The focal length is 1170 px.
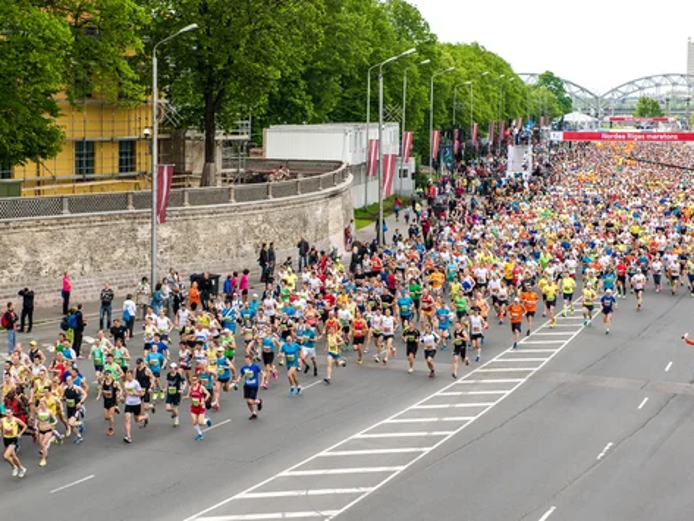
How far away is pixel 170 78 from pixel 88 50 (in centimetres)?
1039

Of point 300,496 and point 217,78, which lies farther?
point 217,78

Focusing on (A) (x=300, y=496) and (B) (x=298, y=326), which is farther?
(B) (x=298, y=326)

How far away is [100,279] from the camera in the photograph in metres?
40.5

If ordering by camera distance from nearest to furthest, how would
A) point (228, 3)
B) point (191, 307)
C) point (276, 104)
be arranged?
1. point (191, 307)
2. point (228, 3)
3. point (276, 104)

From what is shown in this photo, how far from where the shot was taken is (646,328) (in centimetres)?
3817

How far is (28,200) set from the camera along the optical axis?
37981 mm

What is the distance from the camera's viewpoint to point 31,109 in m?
39.6

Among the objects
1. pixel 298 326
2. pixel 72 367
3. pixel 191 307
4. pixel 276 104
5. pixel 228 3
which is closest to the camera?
pixel 72 367

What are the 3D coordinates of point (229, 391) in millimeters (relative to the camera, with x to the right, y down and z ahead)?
(-2878, 3201, 28698)

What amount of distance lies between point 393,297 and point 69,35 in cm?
1379

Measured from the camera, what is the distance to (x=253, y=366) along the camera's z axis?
25606 mm

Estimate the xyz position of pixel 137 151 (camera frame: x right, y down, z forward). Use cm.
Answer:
(-1019, -527, 5682)

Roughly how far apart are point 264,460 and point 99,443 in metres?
3.67

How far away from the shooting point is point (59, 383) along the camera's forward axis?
79.8 ft

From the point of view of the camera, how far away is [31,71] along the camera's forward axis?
38199 millimetres

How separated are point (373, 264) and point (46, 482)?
24.7m

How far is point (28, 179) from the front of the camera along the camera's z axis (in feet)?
163

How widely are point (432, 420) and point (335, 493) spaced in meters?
5.69

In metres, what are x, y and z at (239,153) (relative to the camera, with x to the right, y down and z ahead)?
(-5.92, -5.92, 64.74)

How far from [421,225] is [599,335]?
22.1 metres

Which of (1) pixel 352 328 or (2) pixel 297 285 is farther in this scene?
(2) pixel 297 285

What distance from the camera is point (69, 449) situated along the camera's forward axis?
23240 millimetres
